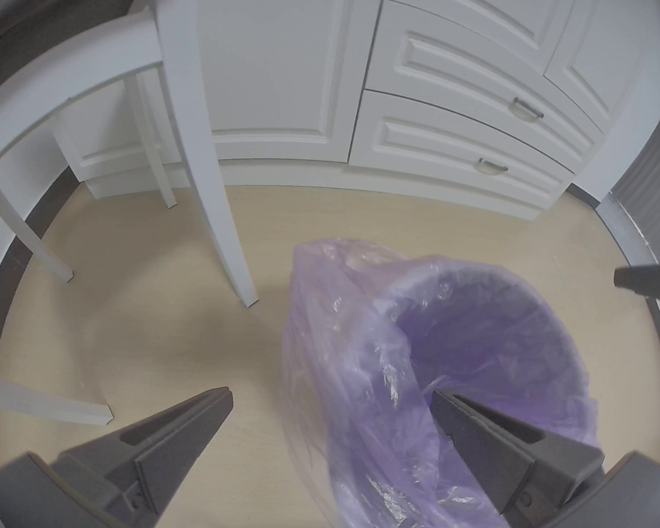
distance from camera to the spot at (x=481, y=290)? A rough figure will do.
0.16m
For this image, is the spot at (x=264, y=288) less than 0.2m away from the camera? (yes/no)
no
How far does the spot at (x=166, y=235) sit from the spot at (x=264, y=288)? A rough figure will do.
0.28m
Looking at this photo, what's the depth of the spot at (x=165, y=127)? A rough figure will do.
0.38m
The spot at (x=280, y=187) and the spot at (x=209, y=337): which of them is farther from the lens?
the spot at (x=280, y=187)
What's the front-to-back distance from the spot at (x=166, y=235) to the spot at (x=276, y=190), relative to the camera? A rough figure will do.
0.13m
